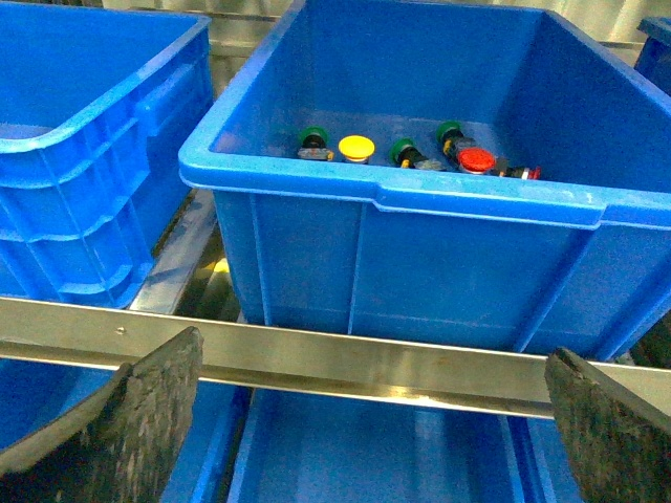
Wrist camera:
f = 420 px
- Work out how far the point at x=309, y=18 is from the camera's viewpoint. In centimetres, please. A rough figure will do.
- 58 centimetres
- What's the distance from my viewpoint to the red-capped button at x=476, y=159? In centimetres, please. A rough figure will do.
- 53 centimetres
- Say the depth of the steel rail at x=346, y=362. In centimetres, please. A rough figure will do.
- 32 centimetres
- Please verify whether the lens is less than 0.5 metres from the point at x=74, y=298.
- yes
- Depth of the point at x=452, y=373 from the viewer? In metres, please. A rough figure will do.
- 0.31 metres
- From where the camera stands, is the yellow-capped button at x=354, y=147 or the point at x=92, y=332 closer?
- the point at x=92, y=332
